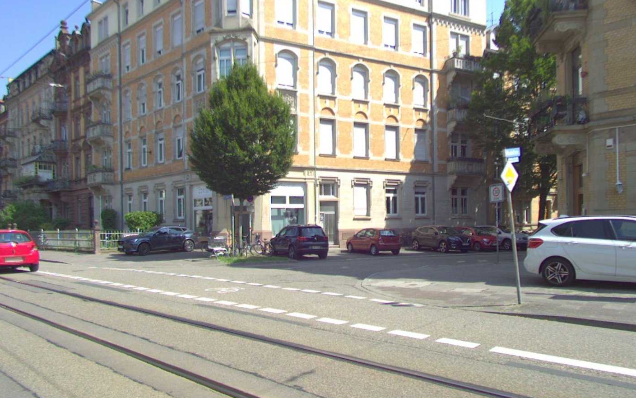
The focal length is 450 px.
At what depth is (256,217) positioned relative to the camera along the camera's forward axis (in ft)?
89.4

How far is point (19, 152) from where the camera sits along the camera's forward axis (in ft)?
179

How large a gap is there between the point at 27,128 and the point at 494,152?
5098 centimetres

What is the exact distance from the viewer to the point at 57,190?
142 feet

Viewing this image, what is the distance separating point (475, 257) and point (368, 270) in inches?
377

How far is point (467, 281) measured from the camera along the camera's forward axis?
1177cm

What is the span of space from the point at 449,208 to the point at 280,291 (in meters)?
25.6

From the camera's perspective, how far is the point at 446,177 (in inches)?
1330

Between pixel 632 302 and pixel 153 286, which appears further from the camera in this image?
pixel 153 286

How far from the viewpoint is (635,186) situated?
13.5m

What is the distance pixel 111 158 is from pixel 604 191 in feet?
116

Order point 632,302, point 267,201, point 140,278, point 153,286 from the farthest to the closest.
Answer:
point 267,201 > point 140,278 > point 153,286 > point 632,302

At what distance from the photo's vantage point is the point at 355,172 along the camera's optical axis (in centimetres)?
3049

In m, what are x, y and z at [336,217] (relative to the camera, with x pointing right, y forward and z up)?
(1.26, 29.86, -1.24)

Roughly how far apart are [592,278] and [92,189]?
38.4 metres

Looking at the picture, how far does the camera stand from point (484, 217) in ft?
116

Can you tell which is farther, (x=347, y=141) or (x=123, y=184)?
(x=123, y=184)

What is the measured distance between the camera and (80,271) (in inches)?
662

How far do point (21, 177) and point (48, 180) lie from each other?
9.76ft

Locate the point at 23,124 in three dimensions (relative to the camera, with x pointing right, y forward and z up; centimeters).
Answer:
(-3461, 5388, 852)

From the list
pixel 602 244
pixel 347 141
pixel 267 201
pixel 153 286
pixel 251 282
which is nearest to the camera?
pixel 602 244

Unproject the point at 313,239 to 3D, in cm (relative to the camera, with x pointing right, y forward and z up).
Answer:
(-17, 2109, -185)

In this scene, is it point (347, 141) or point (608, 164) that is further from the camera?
point (347, 141)
